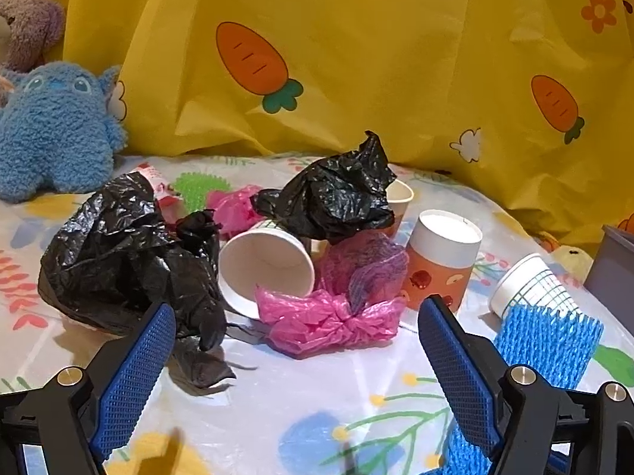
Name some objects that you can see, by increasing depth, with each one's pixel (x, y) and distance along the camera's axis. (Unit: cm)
1. black plastic bag: [117, 256]; 16.7 cm
2. pink plastic bag: [367, 268]; 22.1 cm
3. black plastic bag: [334, 199]; 22.3 cm
4. pink plastic bag: [321, 321]; 22.3 cm
5. paper cup: [442, 247]; 24.1 cm
6. paper cup: [266, 256]; 24.3 cm
7. paper cup: [530, 281]; 24.4 cm
8. pink plastic bag: [234, 212]; 29.1 cm
9. paper cup: [399, 195]; 31.1 cm
10. green spiky object: [193, 188]; 37.3 cm

